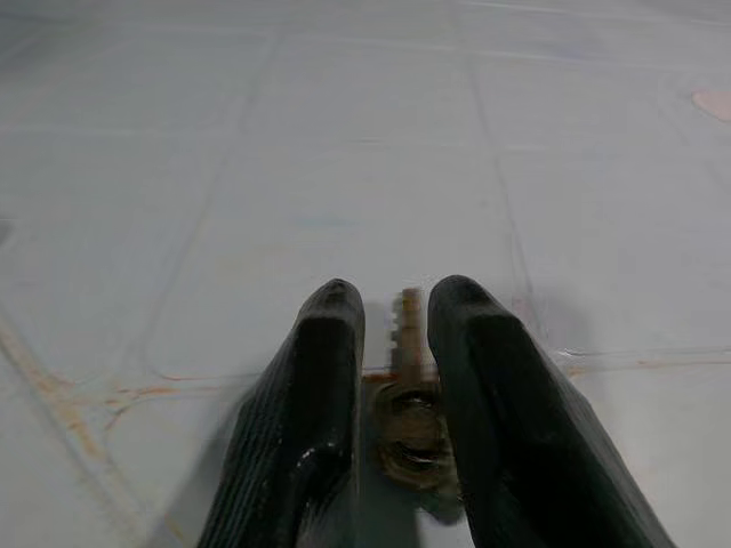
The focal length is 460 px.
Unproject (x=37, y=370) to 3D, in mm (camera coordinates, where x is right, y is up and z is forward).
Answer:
(-76, -24, 107)

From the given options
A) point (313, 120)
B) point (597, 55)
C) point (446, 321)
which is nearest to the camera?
point (446, 321)

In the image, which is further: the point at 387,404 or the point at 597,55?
the point at 597,55

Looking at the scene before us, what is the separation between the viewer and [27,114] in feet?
0.557

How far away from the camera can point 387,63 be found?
0.240 metres

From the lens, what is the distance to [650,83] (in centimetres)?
27.1

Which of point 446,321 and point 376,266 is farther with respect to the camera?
point 376,266

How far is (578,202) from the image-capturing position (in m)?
0.177

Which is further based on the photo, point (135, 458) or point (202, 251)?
point (202, 251)

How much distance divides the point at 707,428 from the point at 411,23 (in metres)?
0.263

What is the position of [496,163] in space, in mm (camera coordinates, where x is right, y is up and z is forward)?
(54, 43, 188)

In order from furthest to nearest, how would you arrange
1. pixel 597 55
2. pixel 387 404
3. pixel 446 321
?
pixel 597 55
pixel 387 404
pixel 446 321

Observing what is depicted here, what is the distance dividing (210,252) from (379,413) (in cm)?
6.8

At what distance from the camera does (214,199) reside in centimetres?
15.1

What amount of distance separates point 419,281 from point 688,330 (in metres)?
0.083

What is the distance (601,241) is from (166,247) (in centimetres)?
14.4

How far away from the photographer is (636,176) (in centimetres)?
19.6

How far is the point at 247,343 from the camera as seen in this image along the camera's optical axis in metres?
0.116

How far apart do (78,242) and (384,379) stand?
95 millimetres

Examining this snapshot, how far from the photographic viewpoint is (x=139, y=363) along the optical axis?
0.110 m

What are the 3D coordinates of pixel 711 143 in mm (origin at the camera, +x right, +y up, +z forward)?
(171, 62, 227)

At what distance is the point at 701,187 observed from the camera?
0.197 metres

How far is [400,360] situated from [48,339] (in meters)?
0.087
